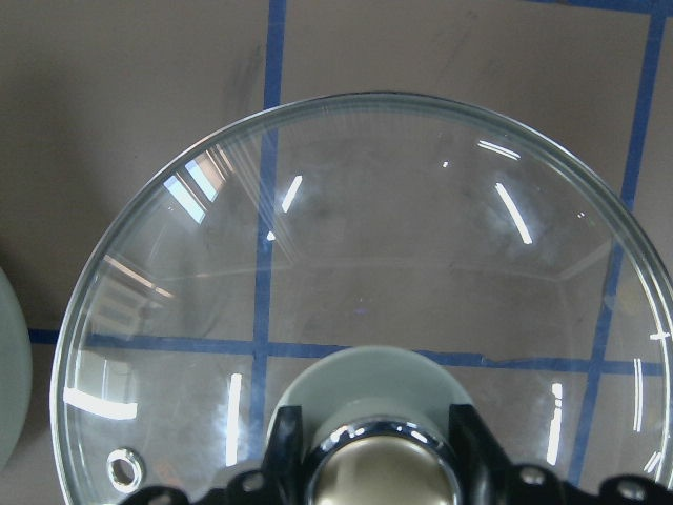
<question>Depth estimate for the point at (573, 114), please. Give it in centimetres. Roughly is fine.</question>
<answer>Roughly 31 cm from the viewpoint.</answer>
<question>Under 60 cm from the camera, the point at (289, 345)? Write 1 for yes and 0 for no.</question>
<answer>1</answer>
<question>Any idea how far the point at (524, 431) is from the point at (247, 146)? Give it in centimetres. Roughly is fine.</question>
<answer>Estimated: 28 cm.</answer>
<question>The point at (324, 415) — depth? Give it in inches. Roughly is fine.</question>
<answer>That's 6 in.</answer>
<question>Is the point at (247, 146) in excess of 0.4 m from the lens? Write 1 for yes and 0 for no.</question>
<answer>0</answer>
